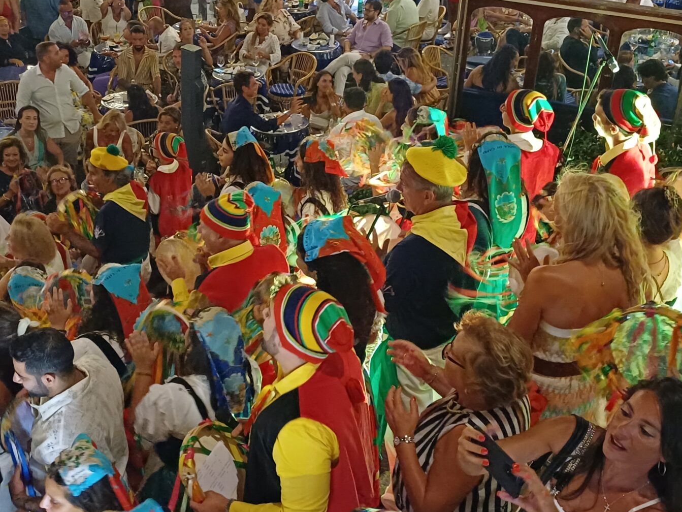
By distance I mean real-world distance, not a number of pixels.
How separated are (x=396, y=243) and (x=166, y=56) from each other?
527 centimetres

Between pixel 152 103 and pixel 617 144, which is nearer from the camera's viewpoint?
pixel 617 144

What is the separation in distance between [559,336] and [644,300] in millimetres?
382

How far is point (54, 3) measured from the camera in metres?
9.02

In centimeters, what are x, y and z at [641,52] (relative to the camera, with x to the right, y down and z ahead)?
(329, -225, 982)

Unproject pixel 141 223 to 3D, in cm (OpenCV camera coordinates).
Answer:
(-112, -18, 472)

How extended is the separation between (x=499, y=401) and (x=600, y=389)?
0.84 meters

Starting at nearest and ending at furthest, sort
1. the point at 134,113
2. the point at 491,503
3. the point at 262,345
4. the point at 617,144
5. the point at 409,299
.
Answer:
the point at 491,503 < the point at 262,345 < the point at 409,299 < the point at 617,144 < the point at 134,113

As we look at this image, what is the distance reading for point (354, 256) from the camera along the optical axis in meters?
3.55

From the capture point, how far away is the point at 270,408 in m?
2.74

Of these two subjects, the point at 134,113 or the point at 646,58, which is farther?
the point at 646,58

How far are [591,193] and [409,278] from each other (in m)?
0.88

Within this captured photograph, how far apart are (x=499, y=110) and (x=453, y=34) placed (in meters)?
1.13

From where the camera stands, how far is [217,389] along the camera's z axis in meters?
3.43

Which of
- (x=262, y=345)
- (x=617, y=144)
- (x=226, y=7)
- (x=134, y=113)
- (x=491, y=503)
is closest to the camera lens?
(x=491, y=503)

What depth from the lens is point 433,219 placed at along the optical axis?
3954 mm

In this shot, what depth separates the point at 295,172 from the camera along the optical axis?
23.3ft

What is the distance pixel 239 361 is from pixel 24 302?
120cm

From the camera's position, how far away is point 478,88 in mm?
7940

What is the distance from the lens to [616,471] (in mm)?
2476

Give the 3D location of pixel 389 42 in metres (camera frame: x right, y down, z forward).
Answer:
(0.47, -2.15, 8.68)

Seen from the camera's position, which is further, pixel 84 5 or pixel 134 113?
pixel 84 5

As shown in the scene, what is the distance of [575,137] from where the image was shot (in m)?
8.12
